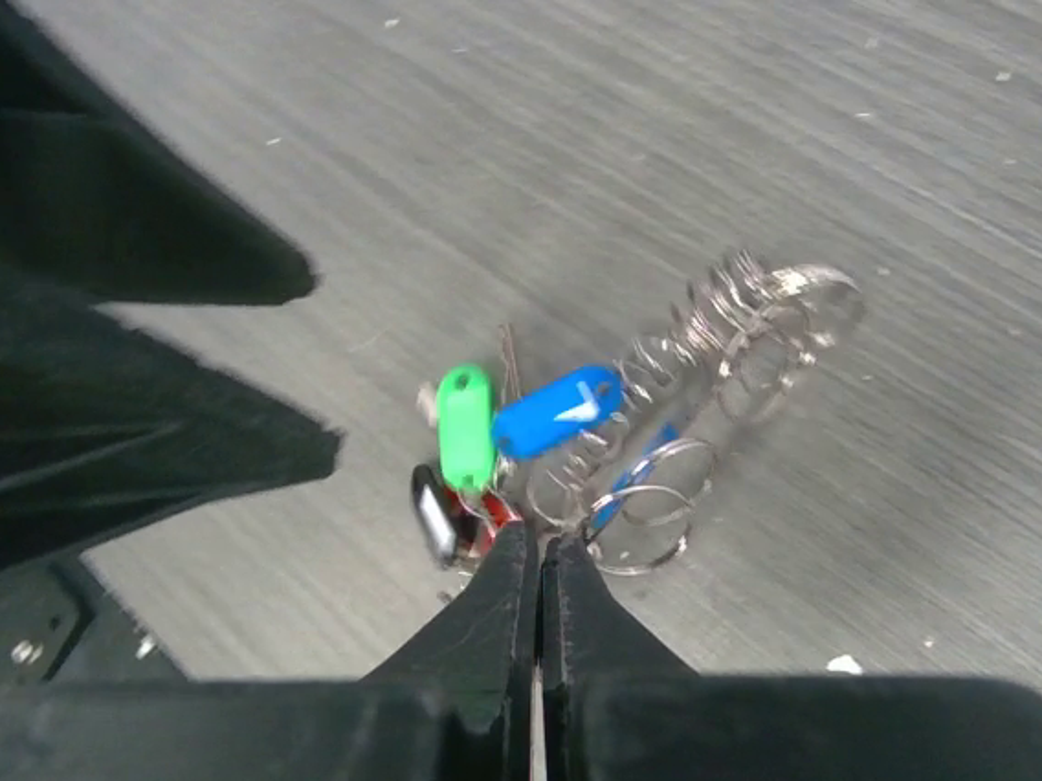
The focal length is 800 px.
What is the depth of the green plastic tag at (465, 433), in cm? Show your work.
Real size ≈ 4.6 cm
Edges: (462, 365), (469, 491)
Apparent size = √((469 - 462)² + (491 - 365)²) = 126 px
Depth = focal length × real size / apparent size = 800 × 4.6 / 126 = 29.2 cm
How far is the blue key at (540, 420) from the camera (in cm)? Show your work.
Real size ≈ 4.8 cm
Edges: (495, 445), (620, 379)
Apparent size = √((620 - 495)² + (445 - 379)²) = 141 px
Depth = focal length × real size / apparent size = 800 × 4.8 / 141 = 27.2 cm
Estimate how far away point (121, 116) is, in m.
0.162
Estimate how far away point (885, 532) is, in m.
0.259
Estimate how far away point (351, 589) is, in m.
0.330
